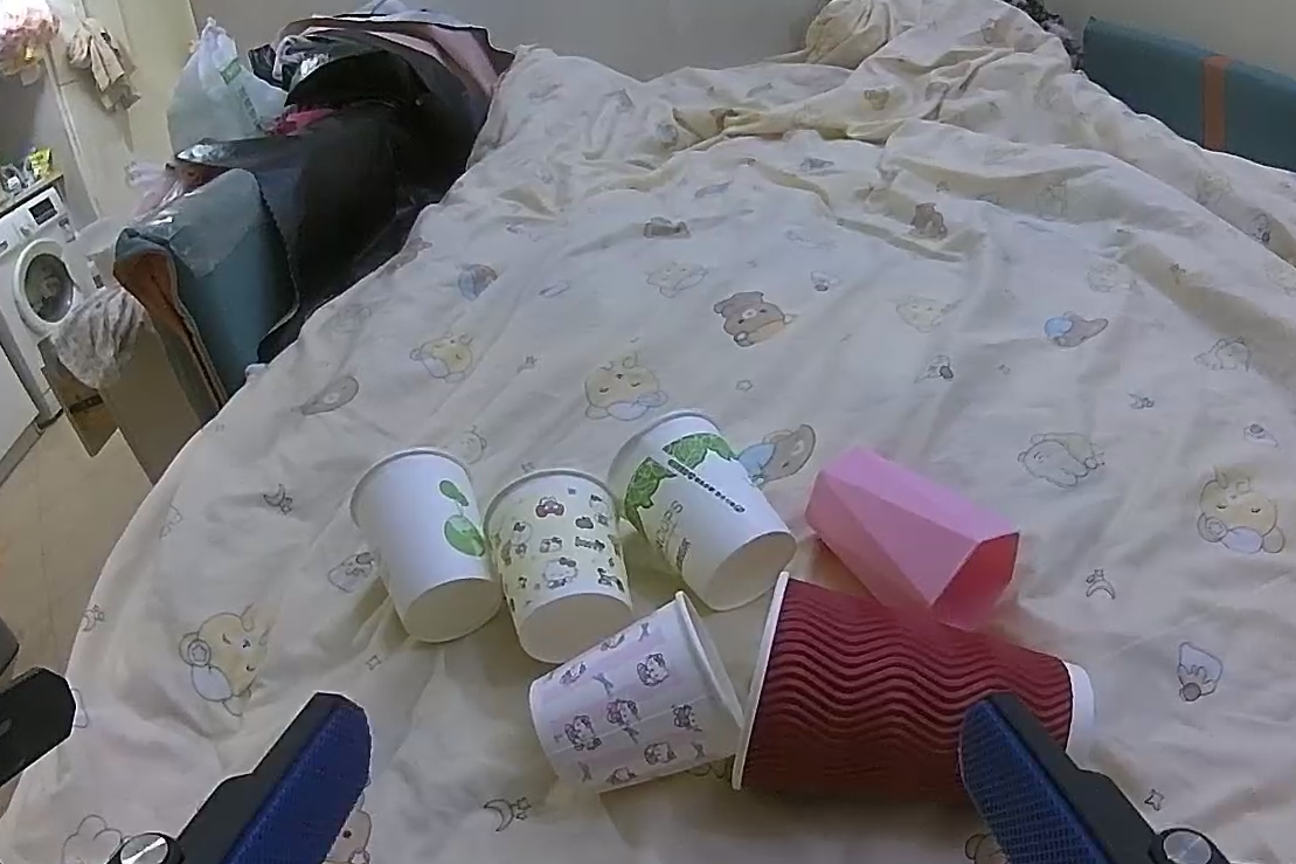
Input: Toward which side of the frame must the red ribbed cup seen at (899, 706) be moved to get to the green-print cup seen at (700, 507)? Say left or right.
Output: Left.
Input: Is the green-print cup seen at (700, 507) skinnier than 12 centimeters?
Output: Yes.
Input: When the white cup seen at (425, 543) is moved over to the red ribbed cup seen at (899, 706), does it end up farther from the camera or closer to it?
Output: Closer.
